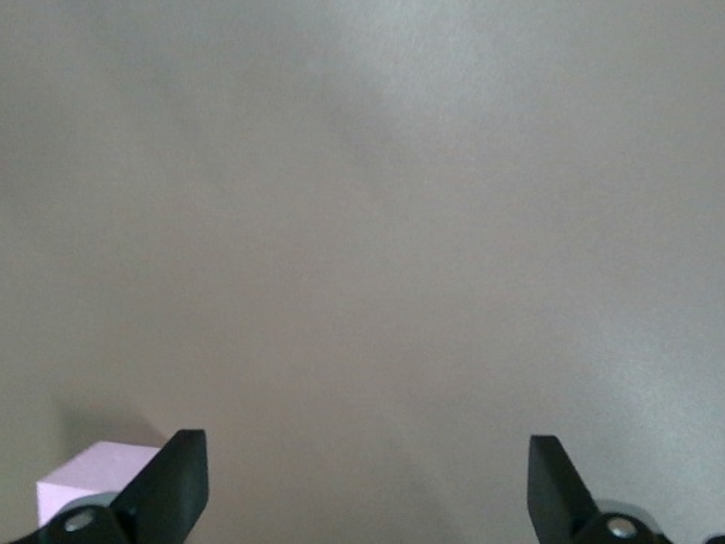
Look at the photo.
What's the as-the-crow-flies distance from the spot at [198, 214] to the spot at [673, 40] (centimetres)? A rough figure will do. 31 cm
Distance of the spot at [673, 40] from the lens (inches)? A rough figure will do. 12 in
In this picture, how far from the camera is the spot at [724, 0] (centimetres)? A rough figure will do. 29 cm
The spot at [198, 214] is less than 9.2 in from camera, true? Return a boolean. false
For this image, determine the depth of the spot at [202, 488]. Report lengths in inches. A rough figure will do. 6 in
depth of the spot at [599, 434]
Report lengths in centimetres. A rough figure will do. 34 cm
